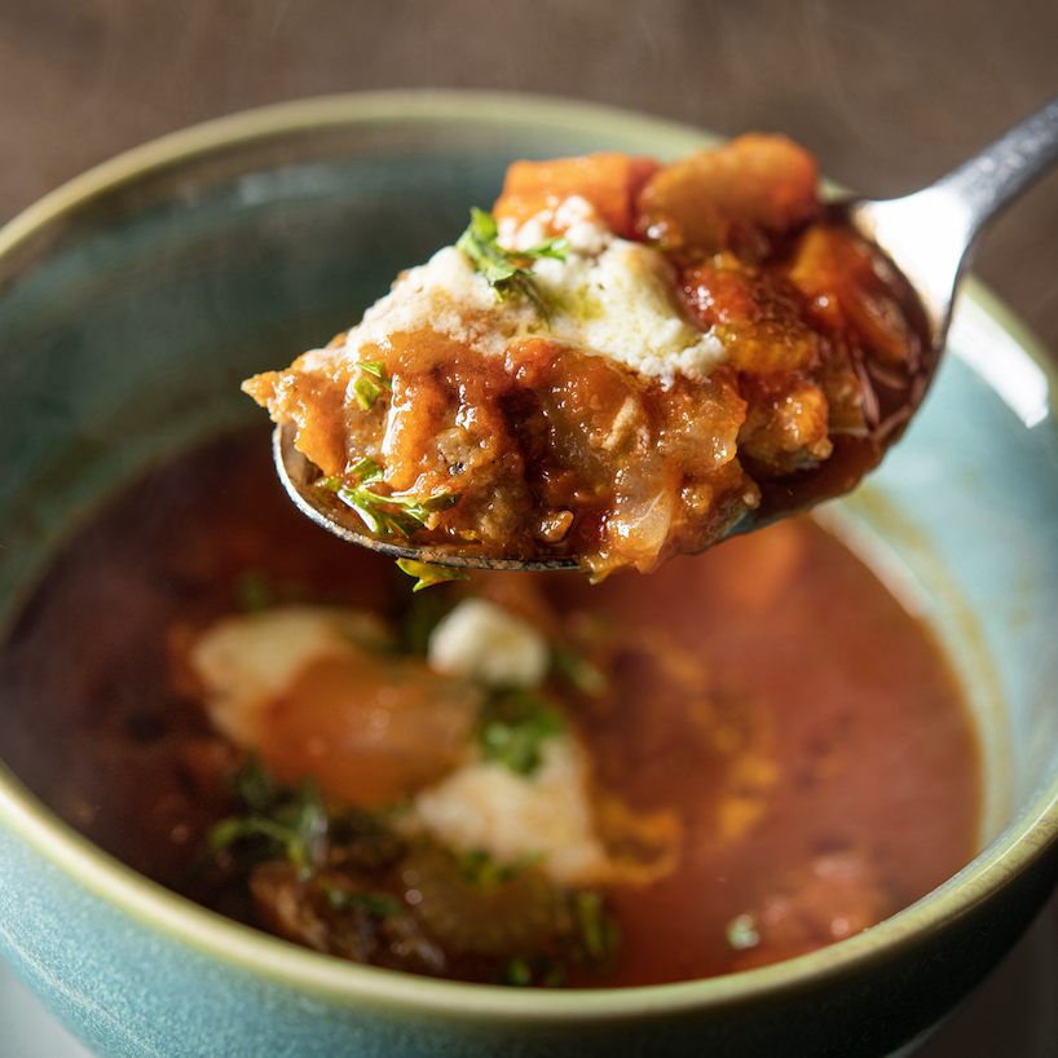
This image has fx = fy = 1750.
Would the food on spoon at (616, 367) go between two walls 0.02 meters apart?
no
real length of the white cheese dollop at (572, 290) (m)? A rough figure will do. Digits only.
0.04
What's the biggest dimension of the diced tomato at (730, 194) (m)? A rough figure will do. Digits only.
0.02
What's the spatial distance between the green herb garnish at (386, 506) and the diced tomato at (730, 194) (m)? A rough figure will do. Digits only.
0.05
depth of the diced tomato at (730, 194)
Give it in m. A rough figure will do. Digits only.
0.18
